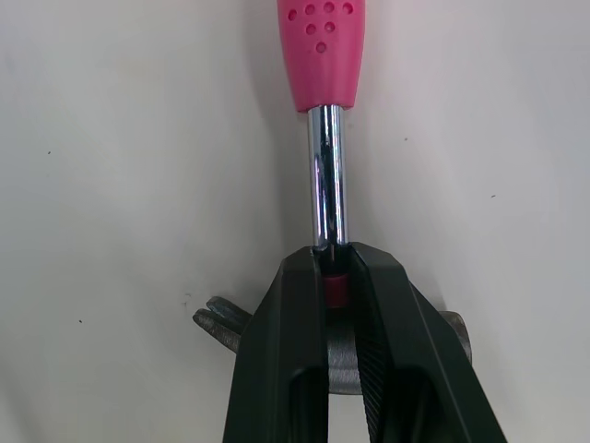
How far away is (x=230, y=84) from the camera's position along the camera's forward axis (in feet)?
0.329

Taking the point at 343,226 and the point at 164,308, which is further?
the point at 164,308

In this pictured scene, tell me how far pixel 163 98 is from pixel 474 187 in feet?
0.296

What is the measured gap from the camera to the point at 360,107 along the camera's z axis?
0.323ft

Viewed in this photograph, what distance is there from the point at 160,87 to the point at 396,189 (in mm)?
72

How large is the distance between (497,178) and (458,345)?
57 mm

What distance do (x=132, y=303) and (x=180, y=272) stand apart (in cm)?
1.9

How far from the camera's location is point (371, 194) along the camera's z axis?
10.0 centimetres

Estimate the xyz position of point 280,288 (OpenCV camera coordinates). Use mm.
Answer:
(-3, 13, 71)

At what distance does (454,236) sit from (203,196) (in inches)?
2.84

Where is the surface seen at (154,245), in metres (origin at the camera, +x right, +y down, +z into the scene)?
(-0.043, 0.006, 0.109)

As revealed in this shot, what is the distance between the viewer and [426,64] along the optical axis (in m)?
0.096

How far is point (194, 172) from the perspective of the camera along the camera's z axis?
4.13 inches

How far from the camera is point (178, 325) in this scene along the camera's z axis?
11.2cm

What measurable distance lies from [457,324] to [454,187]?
0.036m

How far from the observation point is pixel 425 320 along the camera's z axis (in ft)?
0.212

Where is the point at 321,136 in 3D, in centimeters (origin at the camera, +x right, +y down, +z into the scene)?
(0.6, -2.1, 8.7)

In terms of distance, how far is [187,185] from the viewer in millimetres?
106

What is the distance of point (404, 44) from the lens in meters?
0.096
